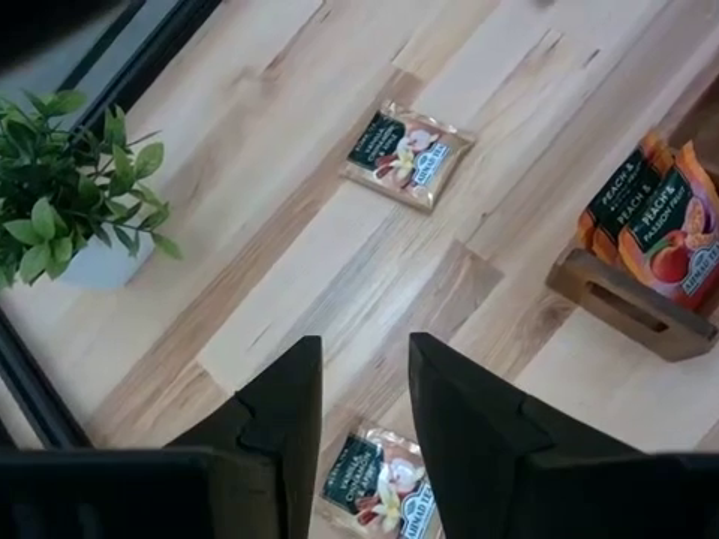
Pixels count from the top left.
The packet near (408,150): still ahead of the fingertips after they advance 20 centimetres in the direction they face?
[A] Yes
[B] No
[A] Yes
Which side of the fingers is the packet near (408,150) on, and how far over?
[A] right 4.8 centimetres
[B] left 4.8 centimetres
[A] right 4.8 centimetres
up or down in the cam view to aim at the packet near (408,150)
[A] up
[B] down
[A] up
